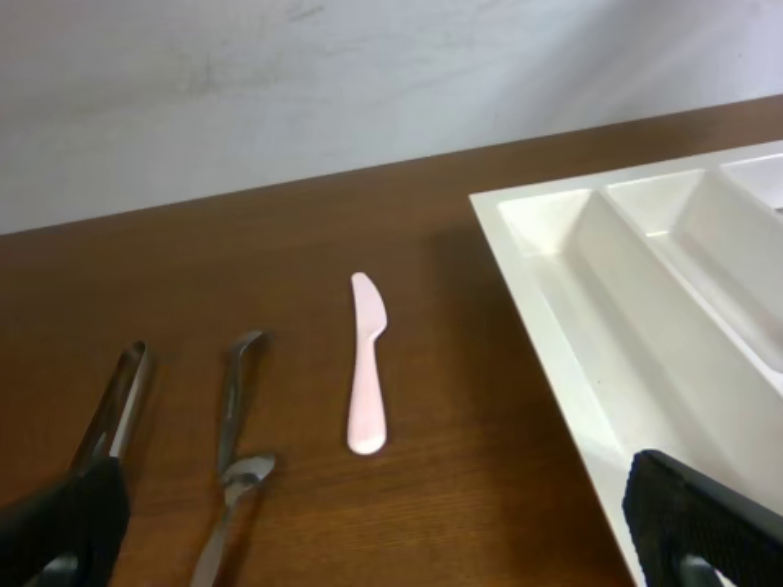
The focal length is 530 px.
[request] Reading this photo right to left, which comes first, the knife @ (366,383) or the dark sticks @ (118,400)?
[reply] the knife
[request] If you spun the picture half a turn, which of the spoon @ (235,488) or the knife @ (366,383) would sit lower in the frame?
[reply] the knife
[request] Does nudging the dark sticks @ (118,400) on its right side, as the camera sees it, move it closer or farther, relative to the knife @ (366,383)?
[reply] farther
[request] Scanning upward from the bottom edge of the image, which of the spoon @ (235,488) or the knife @ (366,383) do you hit last?
[reply] the knife
